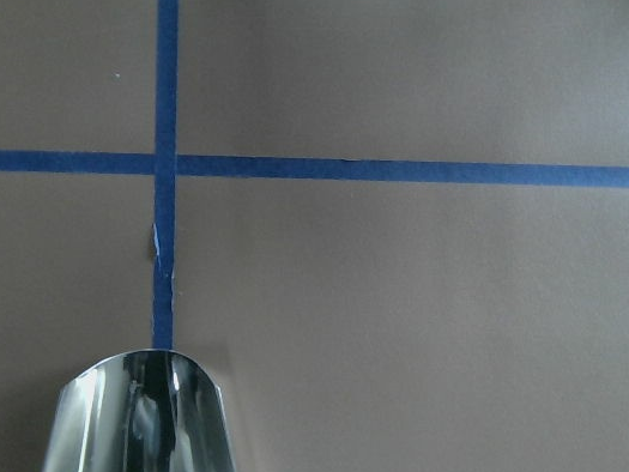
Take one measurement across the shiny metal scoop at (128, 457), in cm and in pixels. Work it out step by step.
Actual size ≈ 8.1 cm
Opposite edges: (46, 457), (230, 457)
Size in pixels = 230 - 46 = 184 px
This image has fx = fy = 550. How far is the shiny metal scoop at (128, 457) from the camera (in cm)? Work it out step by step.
Distance from the camera = focal length × actual size / size in pixels = 550 × 8.1 / 184 = 24.2 cm
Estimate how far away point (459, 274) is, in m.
0.277
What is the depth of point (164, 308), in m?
0.271
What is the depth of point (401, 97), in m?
0.273
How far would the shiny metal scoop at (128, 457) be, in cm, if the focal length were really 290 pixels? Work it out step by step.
Distance from the camera = focal length × actual size / size in pixels = 290 × 8.1 / 184 = 12.8 cm
